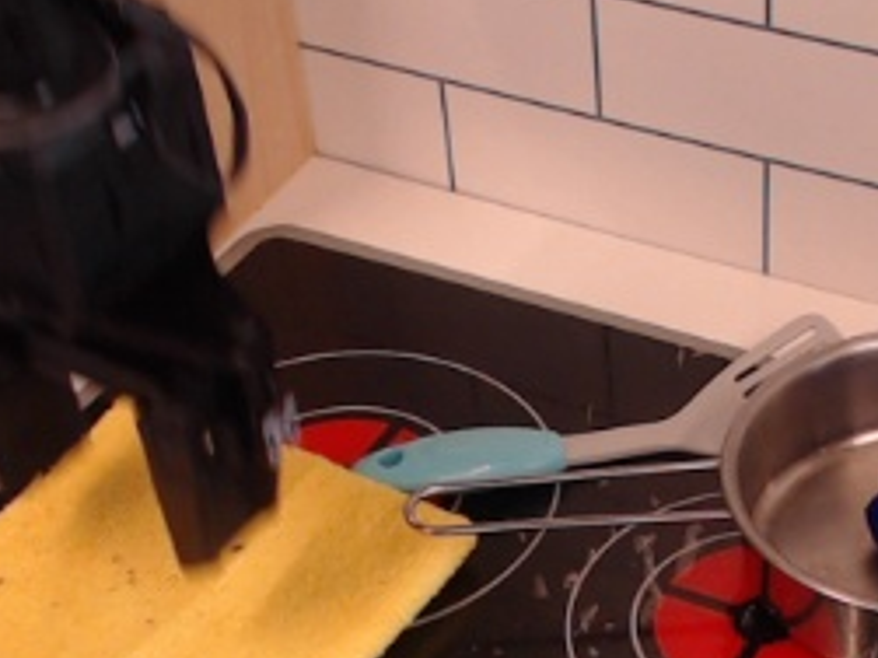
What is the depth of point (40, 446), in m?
0.492
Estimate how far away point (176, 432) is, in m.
0.429
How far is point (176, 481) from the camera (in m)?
0.442
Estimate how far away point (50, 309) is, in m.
0.426
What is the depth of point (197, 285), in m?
0.430
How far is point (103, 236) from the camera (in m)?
0.420
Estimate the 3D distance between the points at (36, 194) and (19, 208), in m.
0.008
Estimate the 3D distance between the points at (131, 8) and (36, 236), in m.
0.049
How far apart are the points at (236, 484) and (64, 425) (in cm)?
6.3
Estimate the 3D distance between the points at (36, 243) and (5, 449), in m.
0.081
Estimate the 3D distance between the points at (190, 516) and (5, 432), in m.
0.061
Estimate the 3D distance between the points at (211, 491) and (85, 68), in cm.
8.7
